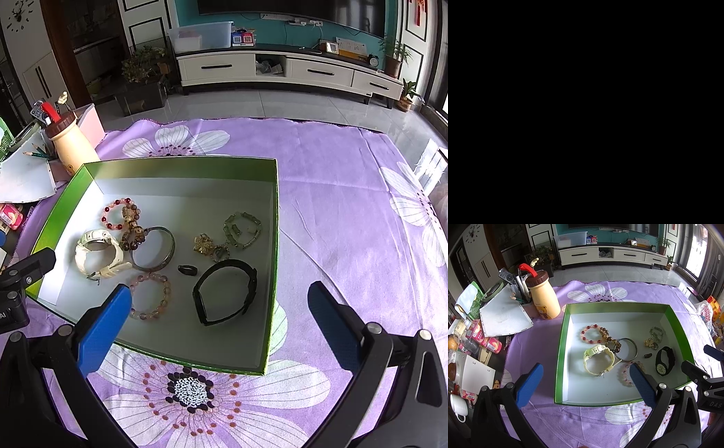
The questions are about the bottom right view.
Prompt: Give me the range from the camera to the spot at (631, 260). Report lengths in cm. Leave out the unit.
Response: 136

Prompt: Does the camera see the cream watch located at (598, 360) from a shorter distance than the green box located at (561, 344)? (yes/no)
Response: No

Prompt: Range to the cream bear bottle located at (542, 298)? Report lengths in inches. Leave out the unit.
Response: 10

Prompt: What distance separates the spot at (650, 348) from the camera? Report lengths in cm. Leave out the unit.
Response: 23

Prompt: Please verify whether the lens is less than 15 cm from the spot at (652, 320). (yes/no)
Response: No

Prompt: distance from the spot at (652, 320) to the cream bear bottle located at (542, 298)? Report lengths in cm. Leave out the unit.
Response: 31

